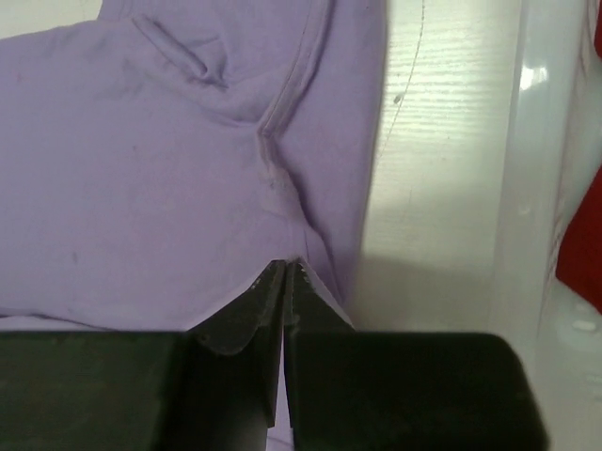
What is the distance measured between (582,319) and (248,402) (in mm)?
196

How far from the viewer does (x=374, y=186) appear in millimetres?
218

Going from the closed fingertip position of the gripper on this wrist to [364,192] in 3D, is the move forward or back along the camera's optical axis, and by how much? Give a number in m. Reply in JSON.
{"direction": "forward", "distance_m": 0.071}

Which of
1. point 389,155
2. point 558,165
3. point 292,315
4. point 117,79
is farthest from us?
point 117,79

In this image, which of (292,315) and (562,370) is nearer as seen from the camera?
(292,315)

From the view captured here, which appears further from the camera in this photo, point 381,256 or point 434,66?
point 381,256

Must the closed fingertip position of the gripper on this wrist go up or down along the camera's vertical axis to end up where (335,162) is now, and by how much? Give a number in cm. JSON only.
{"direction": "up", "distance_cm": 5.8}

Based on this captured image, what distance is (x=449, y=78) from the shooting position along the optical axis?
0.19 meters

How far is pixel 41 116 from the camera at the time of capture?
0.32 m

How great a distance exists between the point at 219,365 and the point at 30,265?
418mm

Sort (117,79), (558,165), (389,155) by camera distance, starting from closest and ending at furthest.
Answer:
(558,165)
(389,155)
(117,79)

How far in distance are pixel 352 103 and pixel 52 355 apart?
20.6 cm

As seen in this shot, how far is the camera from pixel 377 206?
8.64 inches

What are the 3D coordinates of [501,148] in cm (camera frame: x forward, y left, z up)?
(18.8, -10.3, 4.2)

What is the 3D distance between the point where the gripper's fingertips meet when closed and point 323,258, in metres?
0.09

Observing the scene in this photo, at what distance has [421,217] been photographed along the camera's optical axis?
210 mm

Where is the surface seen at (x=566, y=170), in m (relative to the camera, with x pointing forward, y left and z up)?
(0.175, -0.127, 0.029)

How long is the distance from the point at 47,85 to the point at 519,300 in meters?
0.39

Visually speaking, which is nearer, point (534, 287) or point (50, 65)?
point (534, 287)

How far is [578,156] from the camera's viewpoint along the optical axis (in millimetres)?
173

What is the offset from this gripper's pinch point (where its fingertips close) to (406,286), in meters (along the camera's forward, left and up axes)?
(0.071, -0.070, -0.016)

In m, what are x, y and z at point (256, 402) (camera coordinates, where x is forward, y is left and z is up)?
(0.075, 0.009, -0.035)

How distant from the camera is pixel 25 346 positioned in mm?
35

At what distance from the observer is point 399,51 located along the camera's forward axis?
200mm

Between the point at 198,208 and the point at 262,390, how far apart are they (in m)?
0.20

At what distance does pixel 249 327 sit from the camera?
83 mm

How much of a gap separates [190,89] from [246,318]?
0.21 meters
